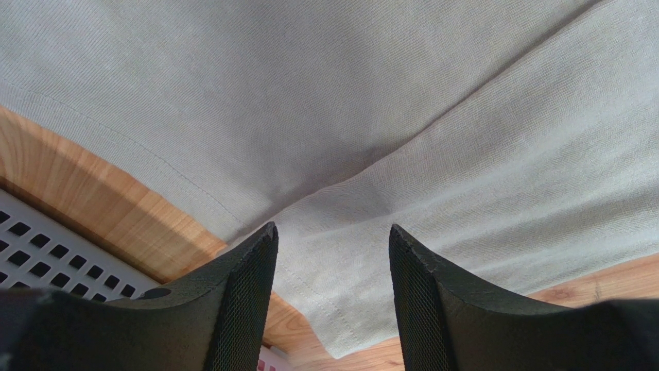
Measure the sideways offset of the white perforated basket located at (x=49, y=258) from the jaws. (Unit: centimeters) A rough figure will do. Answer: 15 centimeters to the left or so.
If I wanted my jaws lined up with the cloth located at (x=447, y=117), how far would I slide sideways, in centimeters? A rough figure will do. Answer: Around 4 centimeters to the right.
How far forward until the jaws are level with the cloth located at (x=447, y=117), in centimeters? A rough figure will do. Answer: 2 centimeters from the fingertips.
